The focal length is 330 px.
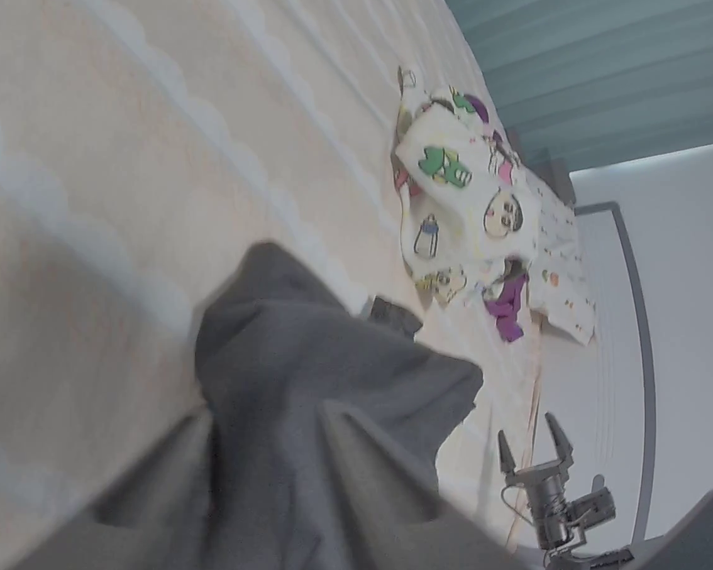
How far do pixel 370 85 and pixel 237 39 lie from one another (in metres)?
0.151

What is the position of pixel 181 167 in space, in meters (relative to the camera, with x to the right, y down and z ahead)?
(-0.069, -0.047, 0.112)

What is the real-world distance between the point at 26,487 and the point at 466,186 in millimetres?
319

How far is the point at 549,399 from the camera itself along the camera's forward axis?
1159 millimetres

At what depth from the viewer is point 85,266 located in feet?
0.267

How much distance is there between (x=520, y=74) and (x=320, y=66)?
164.3 cm

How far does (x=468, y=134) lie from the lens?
0.290 meters

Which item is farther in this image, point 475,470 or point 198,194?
point 475,470

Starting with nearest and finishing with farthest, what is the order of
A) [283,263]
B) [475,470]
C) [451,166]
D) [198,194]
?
[198,194] < [283,263] < [451,166] < [475,470]

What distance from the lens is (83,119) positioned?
0.077m

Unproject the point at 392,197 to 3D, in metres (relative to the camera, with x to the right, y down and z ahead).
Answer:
(0.031, -0.072, 0.271)

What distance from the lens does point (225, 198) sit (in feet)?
0.430

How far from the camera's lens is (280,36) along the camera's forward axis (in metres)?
0.164

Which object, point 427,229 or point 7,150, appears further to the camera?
point 427,229

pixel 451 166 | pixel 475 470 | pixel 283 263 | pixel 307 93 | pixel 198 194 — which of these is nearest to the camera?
pixel 198 194

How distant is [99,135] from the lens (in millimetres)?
82

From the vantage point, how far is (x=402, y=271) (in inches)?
11.06

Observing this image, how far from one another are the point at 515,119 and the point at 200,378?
194.1 centimetres

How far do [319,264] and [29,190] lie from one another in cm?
14.5

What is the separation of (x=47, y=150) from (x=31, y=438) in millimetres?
95

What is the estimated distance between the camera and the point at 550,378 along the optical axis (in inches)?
47.12

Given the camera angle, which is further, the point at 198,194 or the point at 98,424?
the point at 198,194

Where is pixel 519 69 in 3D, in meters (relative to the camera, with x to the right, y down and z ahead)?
(0.830, -0.966, 1.324)
